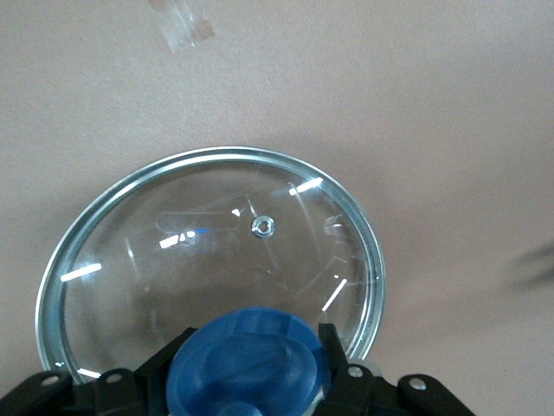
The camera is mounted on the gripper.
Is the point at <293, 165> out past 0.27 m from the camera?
no

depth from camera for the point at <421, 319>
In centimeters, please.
approx. 23 cm

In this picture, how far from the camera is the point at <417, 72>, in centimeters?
approx. 20 cm

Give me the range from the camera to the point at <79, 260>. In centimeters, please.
approx. 17 cm

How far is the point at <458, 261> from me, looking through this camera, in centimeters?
approx. 23 cm

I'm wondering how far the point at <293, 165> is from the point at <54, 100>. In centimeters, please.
approx. 12 cm

